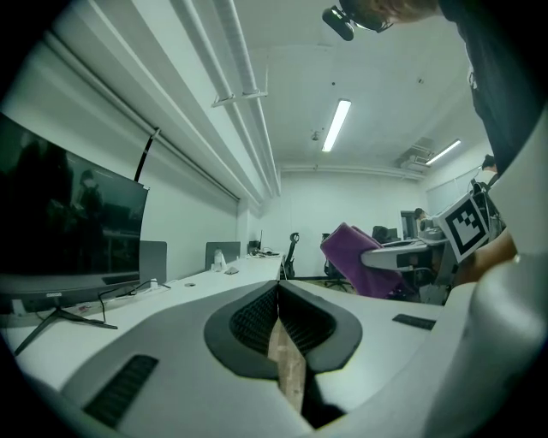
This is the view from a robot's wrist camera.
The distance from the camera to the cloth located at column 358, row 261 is 18.9 cm.
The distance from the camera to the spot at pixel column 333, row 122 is 173.9 cm.
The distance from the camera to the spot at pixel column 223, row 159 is 144.8 cm.
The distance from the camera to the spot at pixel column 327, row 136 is 205.5 cm.
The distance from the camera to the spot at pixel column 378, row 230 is 154.1 cm.
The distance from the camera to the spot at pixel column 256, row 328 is 7.2 cm.
